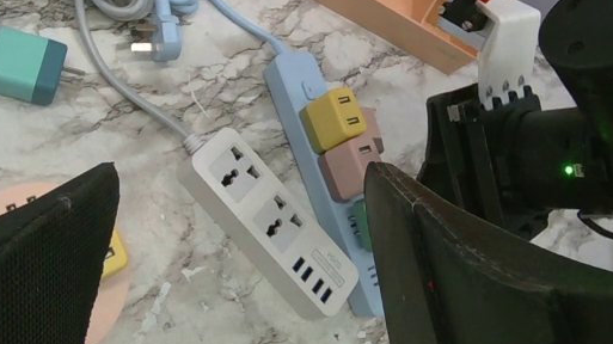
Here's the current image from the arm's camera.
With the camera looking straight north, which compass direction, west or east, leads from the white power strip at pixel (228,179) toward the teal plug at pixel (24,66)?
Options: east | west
west
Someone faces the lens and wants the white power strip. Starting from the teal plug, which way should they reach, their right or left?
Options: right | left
left
